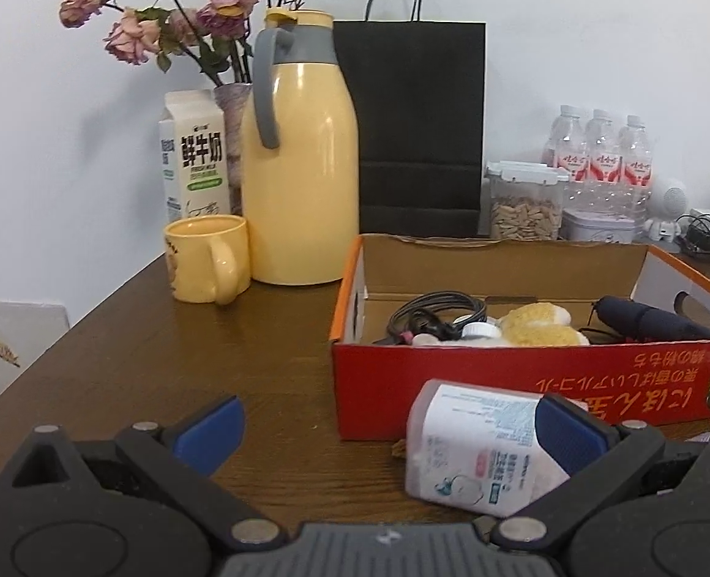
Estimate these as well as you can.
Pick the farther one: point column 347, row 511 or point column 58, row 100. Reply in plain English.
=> Point column 58, row 100 sits farther back.
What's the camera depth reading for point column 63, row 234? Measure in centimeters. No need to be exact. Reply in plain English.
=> Close to 80 cm.
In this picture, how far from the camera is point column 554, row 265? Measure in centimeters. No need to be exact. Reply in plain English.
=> About 46 cm from the camera.
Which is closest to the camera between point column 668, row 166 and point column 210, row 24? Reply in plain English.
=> Point column 210, row 24 is closer to the camera.
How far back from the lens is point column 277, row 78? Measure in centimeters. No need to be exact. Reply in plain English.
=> 45 cm.
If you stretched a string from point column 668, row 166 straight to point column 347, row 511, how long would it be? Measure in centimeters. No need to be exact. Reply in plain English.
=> Roughly 81 cm.
